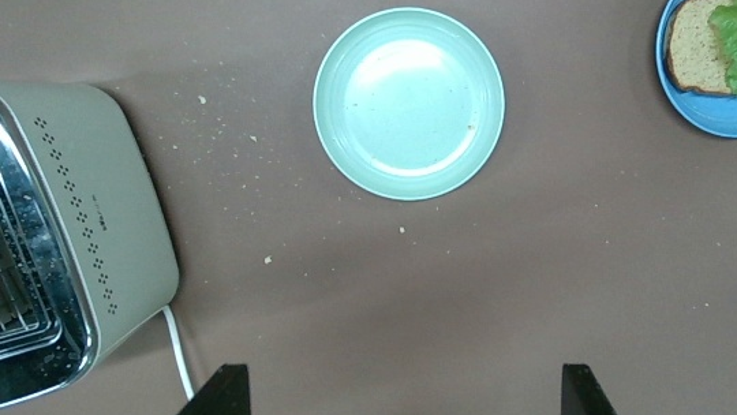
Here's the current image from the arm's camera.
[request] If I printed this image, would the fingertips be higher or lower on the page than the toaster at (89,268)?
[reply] lower
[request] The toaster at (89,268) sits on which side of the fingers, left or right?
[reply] left
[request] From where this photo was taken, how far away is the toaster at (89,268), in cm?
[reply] around 41.2 centimetres
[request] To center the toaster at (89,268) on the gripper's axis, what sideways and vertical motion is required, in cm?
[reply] 26.7 centimetres left and 3.3 centimetres down
